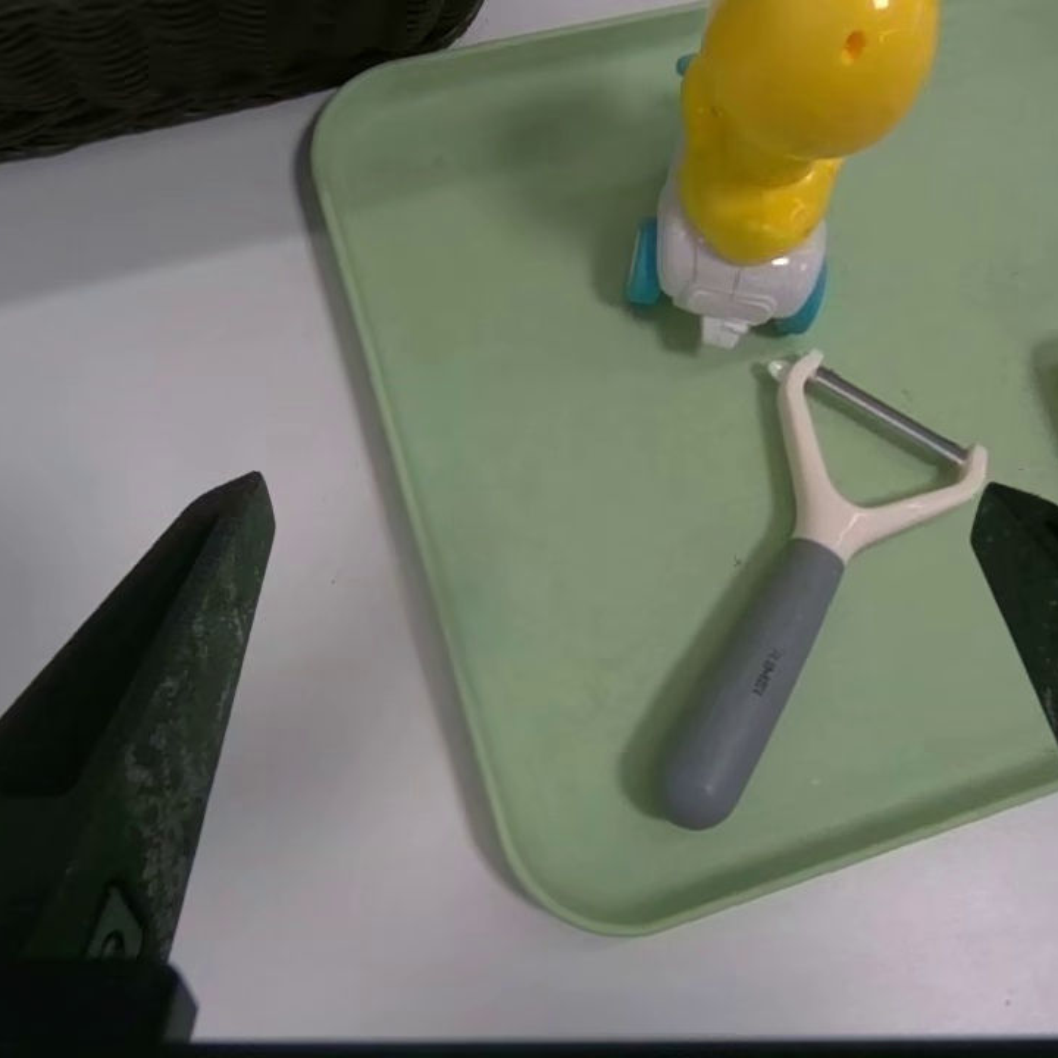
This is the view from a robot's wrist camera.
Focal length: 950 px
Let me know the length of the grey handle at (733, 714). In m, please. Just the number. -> 0.085
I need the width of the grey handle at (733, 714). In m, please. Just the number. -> 0.021
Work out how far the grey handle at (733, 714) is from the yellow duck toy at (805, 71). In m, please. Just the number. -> 0.152
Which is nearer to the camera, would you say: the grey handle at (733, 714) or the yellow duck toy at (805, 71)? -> yellow duck toy
